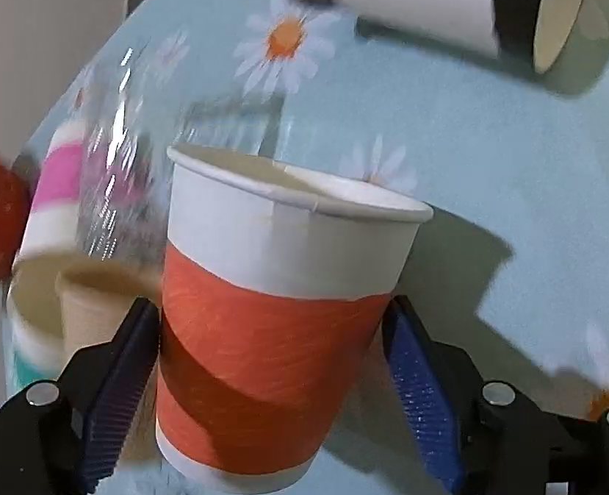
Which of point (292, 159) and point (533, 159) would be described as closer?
point (533, 159)

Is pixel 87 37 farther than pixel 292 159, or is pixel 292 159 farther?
pixel 87 37

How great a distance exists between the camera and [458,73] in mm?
143

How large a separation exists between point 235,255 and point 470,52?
0.364ft

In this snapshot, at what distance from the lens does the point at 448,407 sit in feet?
0.259

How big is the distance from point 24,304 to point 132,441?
0.093m

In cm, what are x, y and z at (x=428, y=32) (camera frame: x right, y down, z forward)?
(3.9, -6.4, 12.3)

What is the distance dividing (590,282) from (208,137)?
18.5 cm

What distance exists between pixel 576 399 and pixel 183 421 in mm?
111

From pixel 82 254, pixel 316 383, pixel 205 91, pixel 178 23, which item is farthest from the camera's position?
pixel 178 23

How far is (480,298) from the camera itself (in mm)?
134

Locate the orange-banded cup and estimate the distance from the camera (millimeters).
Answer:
[264,338], 96 millimeters

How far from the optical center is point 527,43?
0.095 meters

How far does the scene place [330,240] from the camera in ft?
0.293

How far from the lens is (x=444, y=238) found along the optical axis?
0.143 meters

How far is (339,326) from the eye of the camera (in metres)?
0.101

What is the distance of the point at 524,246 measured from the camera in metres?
0.126

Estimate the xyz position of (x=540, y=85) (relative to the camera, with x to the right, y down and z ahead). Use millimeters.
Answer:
(77, -49, 124)
